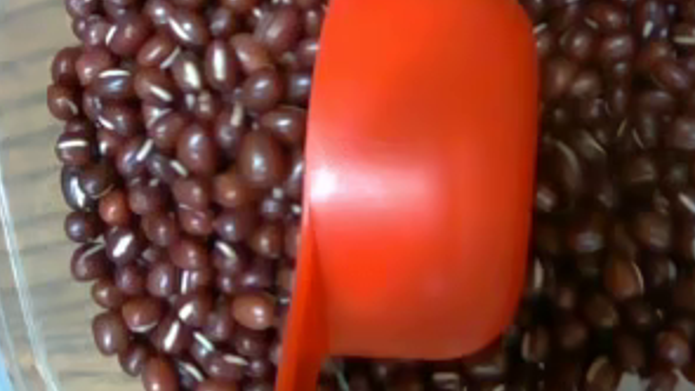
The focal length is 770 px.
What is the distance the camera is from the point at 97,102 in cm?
13.6

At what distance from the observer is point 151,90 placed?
132mm

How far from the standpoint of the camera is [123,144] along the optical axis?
0.445ft

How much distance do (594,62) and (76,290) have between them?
0.421 ft

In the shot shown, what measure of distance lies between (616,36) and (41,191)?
0.435 ft

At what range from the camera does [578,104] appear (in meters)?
0.126

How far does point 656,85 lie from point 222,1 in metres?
0.073

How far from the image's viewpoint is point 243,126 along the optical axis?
130 mm

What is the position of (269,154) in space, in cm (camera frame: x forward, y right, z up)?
(12.5, -1.3, 0.7)

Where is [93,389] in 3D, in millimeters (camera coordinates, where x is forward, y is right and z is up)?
(187, -63, -48)

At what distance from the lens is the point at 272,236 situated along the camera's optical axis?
0.128 m

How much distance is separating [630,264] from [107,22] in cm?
9.8

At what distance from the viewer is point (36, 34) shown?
6.92 inches

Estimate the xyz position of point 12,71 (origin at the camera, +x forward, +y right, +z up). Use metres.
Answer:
(0.178, -0.080, 0.030)

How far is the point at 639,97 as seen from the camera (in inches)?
4.93

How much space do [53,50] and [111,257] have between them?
2.56 inches

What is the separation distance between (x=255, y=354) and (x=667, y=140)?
3.01 inches

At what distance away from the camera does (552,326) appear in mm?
129
